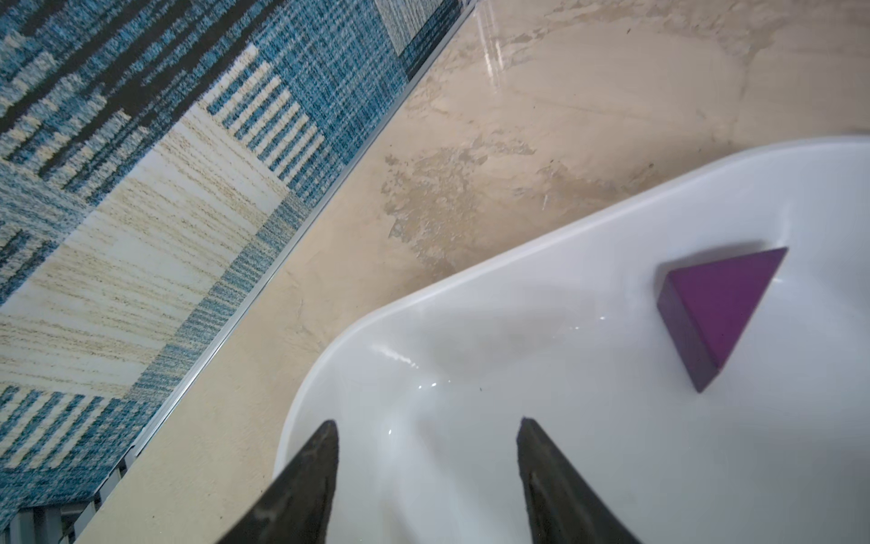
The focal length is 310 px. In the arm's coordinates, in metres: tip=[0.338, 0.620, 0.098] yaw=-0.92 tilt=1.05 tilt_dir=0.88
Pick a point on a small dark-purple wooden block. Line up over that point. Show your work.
Small dark-purple wooden block: at (711, 295)
Where the gripper would land: (486, 454)
Offset right in the image ~ 0.104 m
Offset up in the image ~ 0.050 m
Image right, in the arm's axes = (cos(yaw), sin(yaw)) = (cos(-0.92), sin(-0.92)) = (0.606, -0.796)
Image up, in the arm's axes = (-sin(yaw), cos(yaw)) = (0.796, 0.606)
Move = offset right * image right + offset up * image up = 0.104 * (0.606, -0.796) + 0.050 * (0.796, 0.606) = (0.103, -0.052) m
New position = tip + move = (0.338, 0.620) + (0.103, -0.052) = (0.441, 0.568) m
Distance to move = sqrt(0.103**2 + (-0.052)**2) = 0.115 m
Already lined up (within 0.02 m)? 0.115 >= 0.02, so no
